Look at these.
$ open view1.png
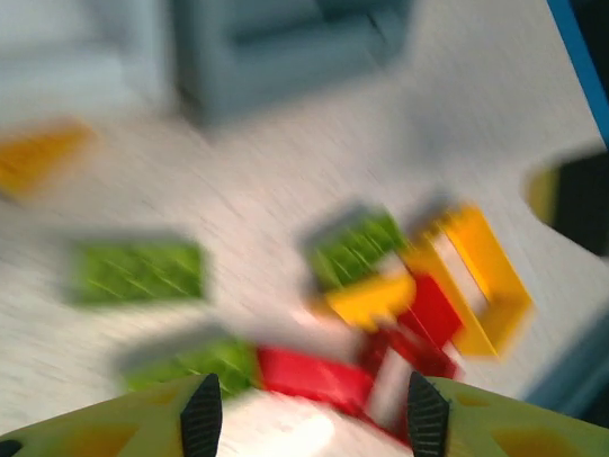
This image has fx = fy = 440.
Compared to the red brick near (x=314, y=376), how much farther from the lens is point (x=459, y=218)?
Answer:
Roughly 94 mm.
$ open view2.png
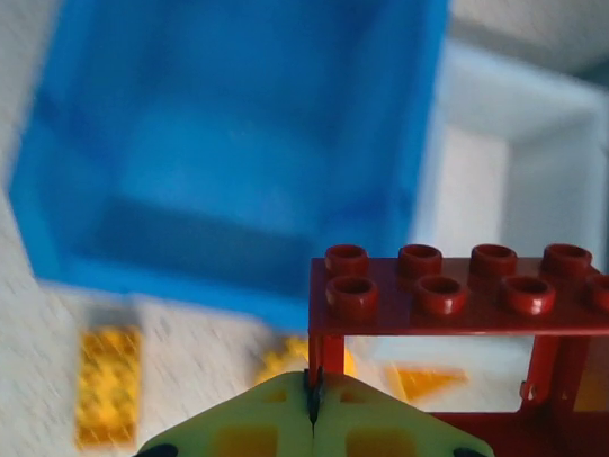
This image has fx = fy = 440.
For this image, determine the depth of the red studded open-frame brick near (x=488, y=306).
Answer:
Roughly 82 mm.
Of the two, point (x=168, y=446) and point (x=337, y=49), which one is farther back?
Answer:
Point (x=337, y=49).
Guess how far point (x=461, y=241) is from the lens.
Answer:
Roughly 315 mm.
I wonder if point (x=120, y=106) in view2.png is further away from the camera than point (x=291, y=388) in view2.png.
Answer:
Yes.
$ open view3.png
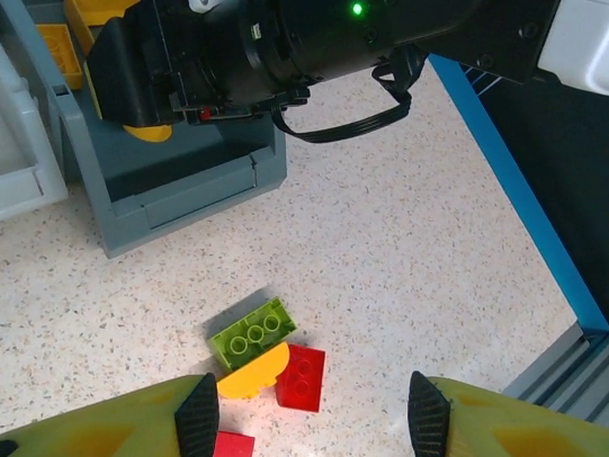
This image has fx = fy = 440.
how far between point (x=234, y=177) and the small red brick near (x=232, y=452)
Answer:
Roughly 196 mm.
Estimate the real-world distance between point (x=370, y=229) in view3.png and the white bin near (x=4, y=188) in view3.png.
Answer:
Roughly 309 mm.
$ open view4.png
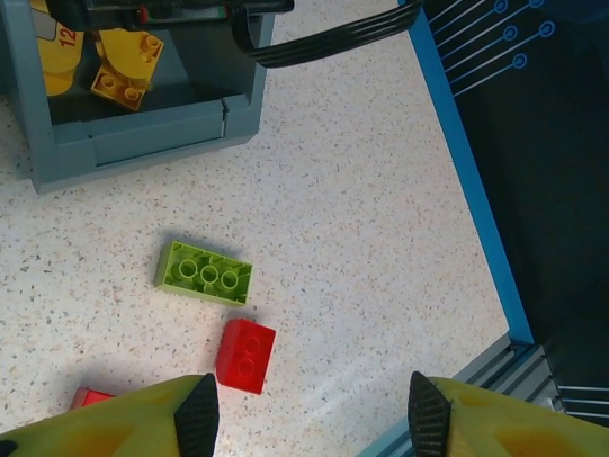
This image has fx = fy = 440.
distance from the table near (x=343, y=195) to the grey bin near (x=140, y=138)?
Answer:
Roughly 217 mm.
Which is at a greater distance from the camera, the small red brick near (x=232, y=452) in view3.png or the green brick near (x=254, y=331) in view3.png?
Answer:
The green brick.
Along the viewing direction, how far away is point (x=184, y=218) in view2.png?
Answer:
Roughly 268 mm.
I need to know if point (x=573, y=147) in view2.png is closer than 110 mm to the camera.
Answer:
No.
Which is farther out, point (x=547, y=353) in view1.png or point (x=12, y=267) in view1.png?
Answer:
Point (x=547, y=353) in view1.png.
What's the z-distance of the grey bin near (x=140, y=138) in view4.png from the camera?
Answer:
Roughly 269 mm.
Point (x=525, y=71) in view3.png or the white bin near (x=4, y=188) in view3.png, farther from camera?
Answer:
The white bin near (x=4, y=188) in view3.png.
